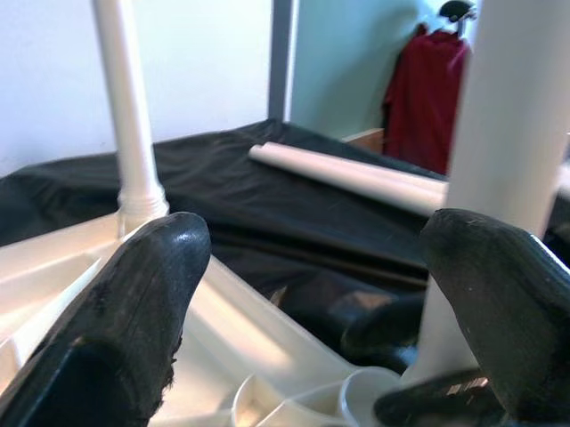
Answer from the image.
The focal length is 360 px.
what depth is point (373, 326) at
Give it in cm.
18.4cm
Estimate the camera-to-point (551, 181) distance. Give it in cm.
11.7cm
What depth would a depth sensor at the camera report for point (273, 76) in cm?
92.1cm
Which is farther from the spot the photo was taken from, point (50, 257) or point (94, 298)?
point (50, 257)
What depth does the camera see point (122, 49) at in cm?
28.6cm
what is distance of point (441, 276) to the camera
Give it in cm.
9.2cm
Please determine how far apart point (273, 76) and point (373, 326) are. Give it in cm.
84.5cm
